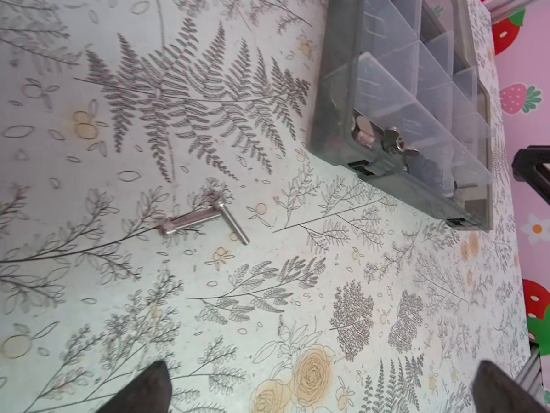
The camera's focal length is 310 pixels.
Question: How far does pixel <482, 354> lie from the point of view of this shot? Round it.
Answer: About 17 inches.

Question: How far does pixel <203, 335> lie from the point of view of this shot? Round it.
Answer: About 8 inches.

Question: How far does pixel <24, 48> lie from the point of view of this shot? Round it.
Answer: About 6 inches.

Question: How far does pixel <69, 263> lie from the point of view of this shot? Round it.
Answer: About 7 inches.

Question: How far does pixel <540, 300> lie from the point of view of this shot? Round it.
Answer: About 23 inches.

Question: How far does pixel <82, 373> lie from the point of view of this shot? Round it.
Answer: About 7 inches.

